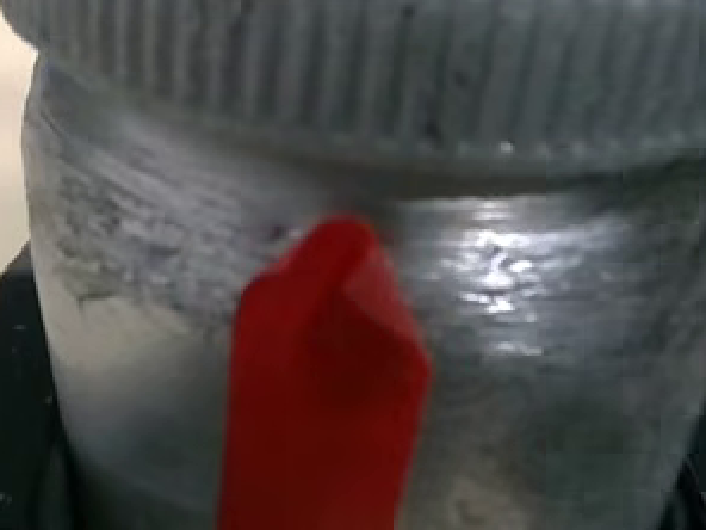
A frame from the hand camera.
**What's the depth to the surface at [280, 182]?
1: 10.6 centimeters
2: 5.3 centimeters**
2

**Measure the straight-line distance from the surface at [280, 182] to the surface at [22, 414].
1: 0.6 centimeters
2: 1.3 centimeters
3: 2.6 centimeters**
3

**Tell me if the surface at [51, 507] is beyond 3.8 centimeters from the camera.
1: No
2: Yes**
2

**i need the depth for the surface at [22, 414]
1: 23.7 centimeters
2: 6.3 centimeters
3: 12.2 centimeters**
2

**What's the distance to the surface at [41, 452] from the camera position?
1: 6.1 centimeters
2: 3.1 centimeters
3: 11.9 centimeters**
1

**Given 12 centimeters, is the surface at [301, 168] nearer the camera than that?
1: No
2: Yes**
2

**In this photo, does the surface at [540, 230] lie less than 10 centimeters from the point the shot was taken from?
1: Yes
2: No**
1

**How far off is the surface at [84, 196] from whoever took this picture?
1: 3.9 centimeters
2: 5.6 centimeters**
2

